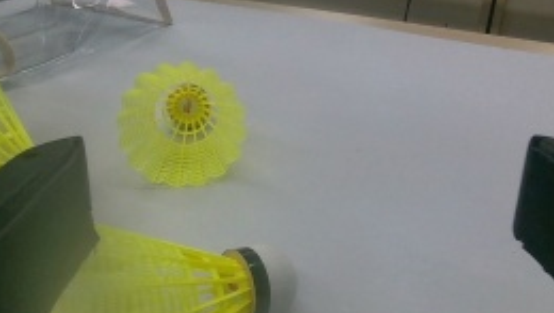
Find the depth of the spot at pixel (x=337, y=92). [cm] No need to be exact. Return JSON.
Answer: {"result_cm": 34}
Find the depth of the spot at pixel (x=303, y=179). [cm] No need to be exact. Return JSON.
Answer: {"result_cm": 25}
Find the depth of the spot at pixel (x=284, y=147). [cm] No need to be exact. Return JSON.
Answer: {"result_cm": 27}
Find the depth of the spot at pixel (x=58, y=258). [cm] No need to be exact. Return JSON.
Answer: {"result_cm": 8}
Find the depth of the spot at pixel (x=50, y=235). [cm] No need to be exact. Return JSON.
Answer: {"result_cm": 7}
